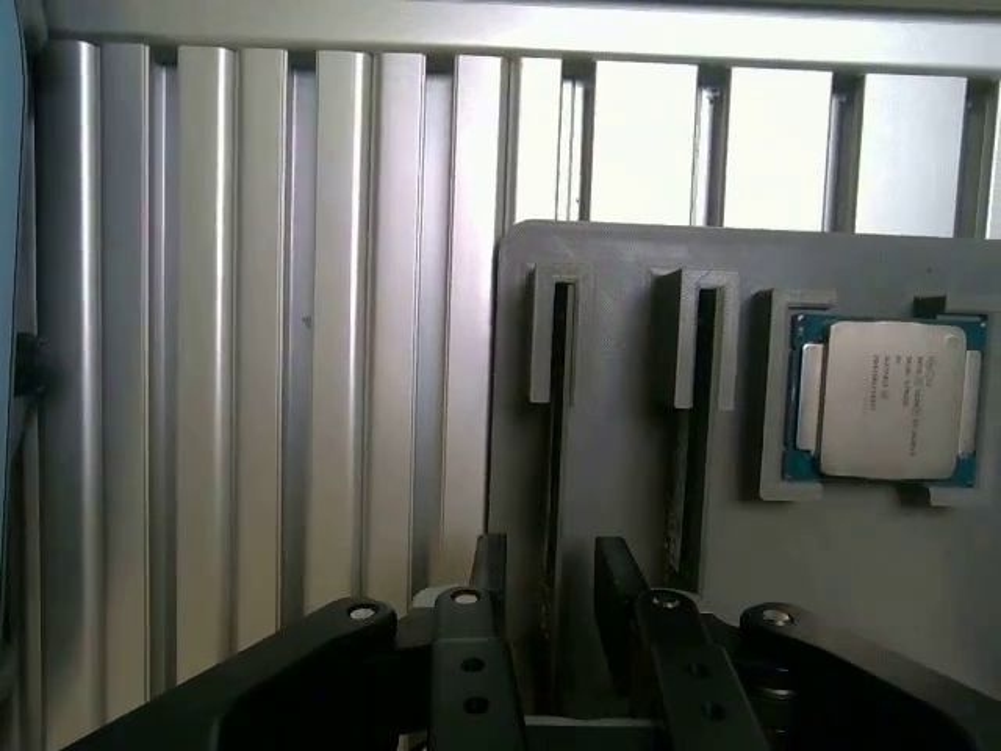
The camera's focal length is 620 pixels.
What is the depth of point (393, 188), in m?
0.184
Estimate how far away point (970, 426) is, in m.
0.166
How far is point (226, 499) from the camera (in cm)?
18.9
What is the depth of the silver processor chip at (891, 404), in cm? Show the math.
Physical size ≈ 4.2 cm
Endpoints: (885, 478), (898, 322)
Apparent size = √((898 - 885)² + (478 - 322)²) = 157 px
Distance from the camera = focal length · physical size / apparent size = 620 · 4.2 / 157 = 16.6 cm
